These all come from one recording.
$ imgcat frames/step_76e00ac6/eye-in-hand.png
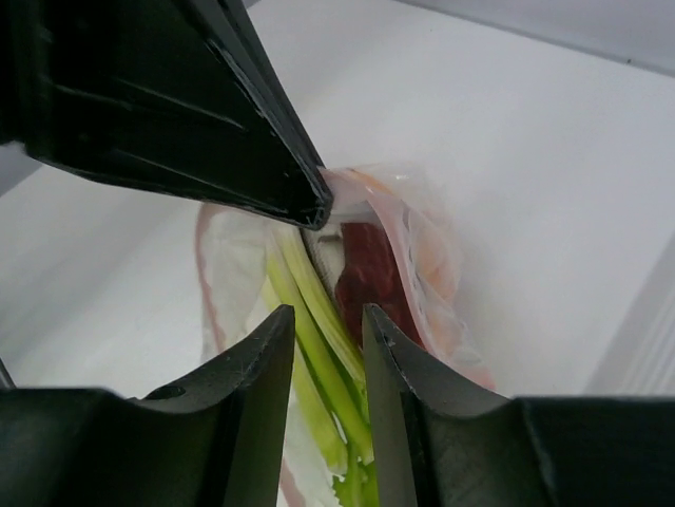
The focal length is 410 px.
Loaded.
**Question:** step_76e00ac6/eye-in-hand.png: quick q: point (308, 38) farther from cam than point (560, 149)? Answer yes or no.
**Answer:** Yes.

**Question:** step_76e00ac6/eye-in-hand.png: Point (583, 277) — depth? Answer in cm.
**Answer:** Somewhere near 35.7 centimetres.

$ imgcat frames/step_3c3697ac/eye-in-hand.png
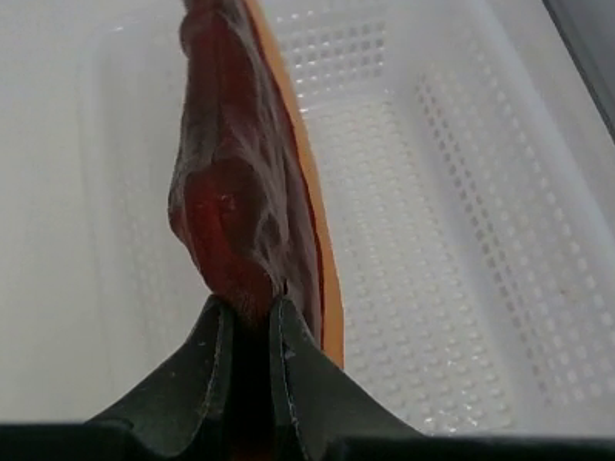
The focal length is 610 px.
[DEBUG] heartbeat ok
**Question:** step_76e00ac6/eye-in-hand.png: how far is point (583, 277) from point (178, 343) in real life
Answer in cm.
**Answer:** Estimated: 37.9 centimetres.

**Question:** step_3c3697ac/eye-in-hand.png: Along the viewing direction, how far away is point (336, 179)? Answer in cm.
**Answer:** Its depth is about 45.5 centimetres.

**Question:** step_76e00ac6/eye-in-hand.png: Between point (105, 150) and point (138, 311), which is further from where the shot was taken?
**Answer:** I'd go with point (138, 311).

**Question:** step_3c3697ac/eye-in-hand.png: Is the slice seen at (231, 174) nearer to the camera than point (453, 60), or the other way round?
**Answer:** That would be the slice seen at (231, 174).

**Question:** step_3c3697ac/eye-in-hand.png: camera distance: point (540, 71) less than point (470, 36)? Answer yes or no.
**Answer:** No.

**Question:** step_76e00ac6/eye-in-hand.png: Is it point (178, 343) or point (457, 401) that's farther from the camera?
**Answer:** Point (178, 343) is further.

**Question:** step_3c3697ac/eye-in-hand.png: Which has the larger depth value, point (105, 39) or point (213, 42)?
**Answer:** I'd go with point (105, 39).

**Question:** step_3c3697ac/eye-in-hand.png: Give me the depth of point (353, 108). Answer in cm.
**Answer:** Depth: 48.1 centimetres.

